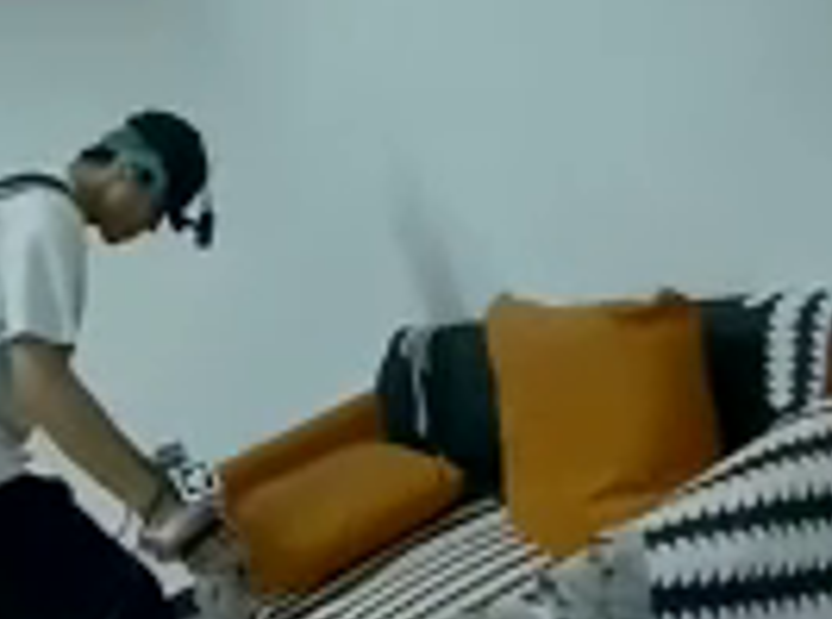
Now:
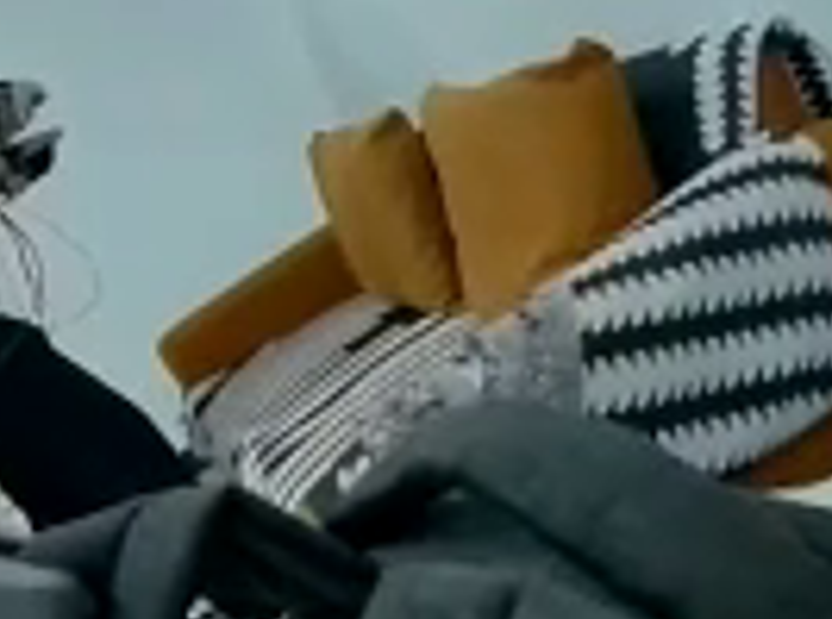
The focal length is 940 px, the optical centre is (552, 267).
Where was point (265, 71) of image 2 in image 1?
[346, 253]
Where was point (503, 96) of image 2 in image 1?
[576, 324]
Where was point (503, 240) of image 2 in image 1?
[563, 462]
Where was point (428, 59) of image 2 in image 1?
[504, 275]
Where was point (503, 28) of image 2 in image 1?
[576, 248]
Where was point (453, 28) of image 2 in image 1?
[534, 255]
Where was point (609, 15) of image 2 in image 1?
[686, 258]
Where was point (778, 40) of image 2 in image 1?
out of view
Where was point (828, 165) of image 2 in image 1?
out of view
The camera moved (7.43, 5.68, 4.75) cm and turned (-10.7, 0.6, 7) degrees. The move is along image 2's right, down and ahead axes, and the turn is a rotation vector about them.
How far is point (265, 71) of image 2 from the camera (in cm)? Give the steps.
Same point in image 1: (346, 253)
Lens distortion: too large to triangulate
Depth ≈ 247.1 cm
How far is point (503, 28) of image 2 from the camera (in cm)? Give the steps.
Same point in image 1: (576, 248)
Lens distortion: small
Without the rotation = (576, 248) rotated by (10.7, -0.6, -7) degrees = (553, 68)
Parallax in x = 553 - 503 = 50 px
Pixels from centre = 553 - 552 = 1 px
Depth = (focal length × move right - pixels from centre × move ahead) / parallax = (940 × 7.43 - 1 × 4.75) / 50 = (6984.2 - 4.75) / 50 = 6979.45 / 50 = 139.6 cm
